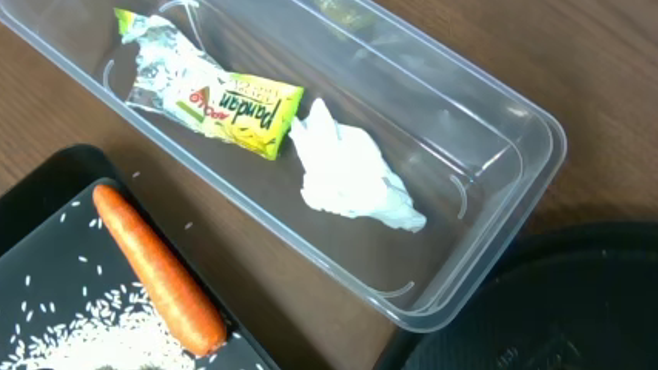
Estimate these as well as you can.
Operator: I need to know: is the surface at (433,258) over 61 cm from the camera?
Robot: no
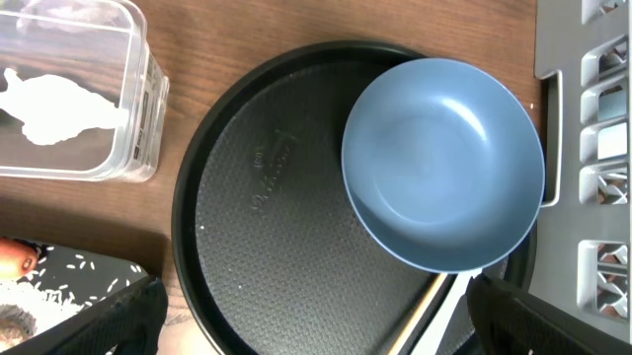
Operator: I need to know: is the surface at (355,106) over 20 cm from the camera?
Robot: yes
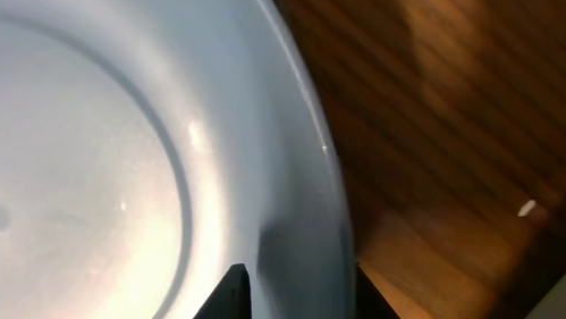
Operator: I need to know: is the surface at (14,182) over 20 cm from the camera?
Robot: no
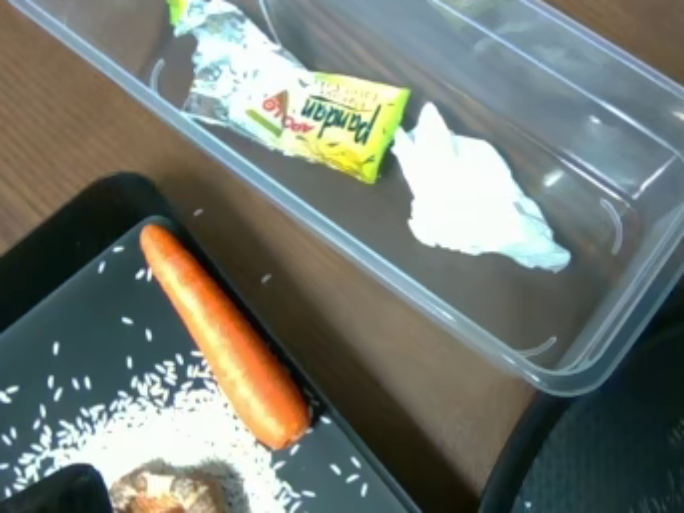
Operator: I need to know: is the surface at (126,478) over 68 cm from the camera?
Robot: no
